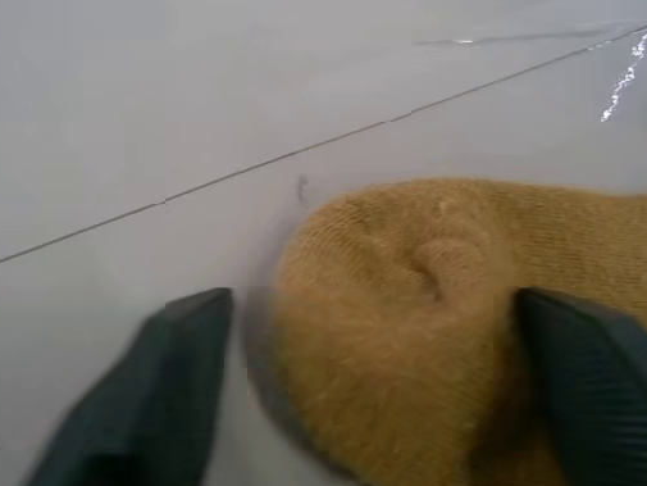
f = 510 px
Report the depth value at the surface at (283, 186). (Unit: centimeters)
roughly 13.4 cm
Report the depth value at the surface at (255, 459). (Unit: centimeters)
roughly 8.6 cm
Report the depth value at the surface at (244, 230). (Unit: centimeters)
roughly 12.3 cm
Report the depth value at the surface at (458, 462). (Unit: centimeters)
roughly 8.1 cm
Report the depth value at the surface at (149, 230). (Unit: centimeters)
roughly 12.4 cm
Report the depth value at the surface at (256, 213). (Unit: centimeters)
roughly 12.7 cm
